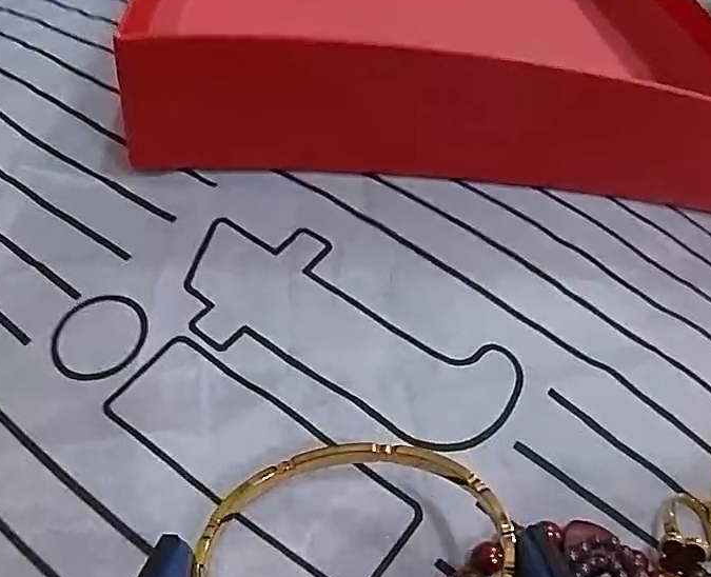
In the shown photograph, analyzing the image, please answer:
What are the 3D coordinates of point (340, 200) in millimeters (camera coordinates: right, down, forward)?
(-4, -27, 199)

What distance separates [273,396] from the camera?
0.505ft

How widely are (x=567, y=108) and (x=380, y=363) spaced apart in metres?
0.10

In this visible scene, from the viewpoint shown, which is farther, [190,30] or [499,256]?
[190,30]

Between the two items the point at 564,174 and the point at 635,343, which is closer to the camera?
the point at 635,343

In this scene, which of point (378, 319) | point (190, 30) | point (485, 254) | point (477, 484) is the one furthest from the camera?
point (190, 30)

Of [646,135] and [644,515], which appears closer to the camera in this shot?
[644,515]

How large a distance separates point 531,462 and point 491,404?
0.02m

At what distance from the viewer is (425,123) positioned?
0.633 ft

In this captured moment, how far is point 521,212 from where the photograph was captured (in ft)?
0.68

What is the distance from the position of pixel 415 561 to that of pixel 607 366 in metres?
0.08

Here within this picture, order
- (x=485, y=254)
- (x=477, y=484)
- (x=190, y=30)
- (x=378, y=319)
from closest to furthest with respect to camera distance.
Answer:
(x=477, y=484) → (x=378, y=319) → (x=485, y=254) → (x=190, y=30)

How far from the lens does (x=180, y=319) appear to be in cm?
16.4

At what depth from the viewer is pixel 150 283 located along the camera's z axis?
0.560 feet

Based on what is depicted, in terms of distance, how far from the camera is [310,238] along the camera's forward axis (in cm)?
18.8

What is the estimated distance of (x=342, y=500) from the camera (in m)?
0.14

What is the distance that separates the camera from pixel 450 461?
0.478 feet

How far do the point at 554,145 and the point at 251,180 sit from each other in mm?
98

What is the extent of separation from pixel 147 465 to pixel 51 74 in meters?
0.18

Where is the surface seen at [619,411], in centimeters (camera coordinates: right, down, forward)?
(7.3, 3.2, 16.5)

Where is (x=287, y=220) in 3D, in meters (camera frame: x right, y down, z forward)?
(-0.020, -0.020, 0.191)

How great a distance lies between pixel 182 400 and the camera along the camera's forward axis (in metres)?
0.15

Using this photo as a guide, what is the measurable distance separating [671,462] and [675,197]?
4.34 inches
